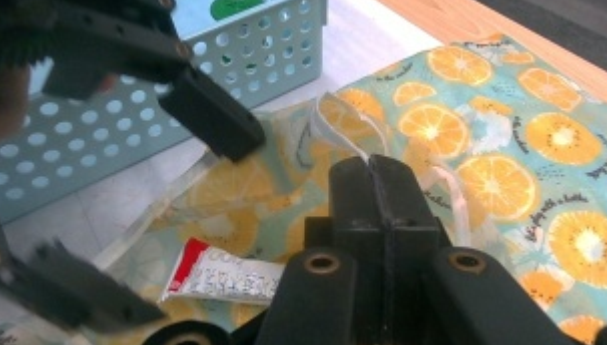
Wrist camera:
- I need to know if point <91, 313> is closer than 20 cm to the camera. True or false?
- True.
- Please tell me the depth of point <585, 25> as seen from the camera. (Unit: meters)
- 1.382 m.
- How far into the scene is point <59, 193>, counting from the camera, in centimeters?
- 28.3 cm.
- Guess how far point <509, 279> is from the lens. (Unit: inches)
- 2.6 in.
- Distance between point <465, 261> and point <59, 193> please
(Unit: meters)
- 0.278 m.
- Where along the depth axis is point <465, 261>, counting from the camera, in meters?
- 0.073 m.
